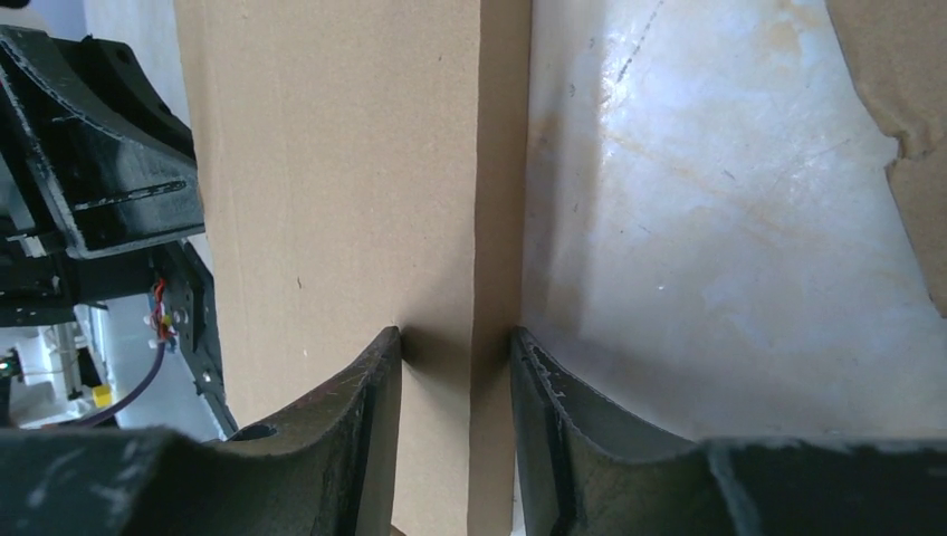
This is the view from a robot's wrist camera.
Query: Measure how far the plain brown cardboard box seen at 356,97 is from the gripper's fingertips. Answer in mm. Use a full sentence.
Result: The plain brown cardboard box seen at 356,97 is located 78 millimeters from the end effector's fingertips.
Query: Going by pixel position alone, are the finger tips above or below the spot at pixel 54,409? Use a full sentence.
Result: The finger tips appear above the spot at pixel 54,409 in the picture.
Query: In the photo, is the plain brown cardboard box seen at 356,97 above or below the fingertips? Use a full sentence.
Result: The plain brown cardboard box seen at 356,97 appears above the fingertips in the photo.
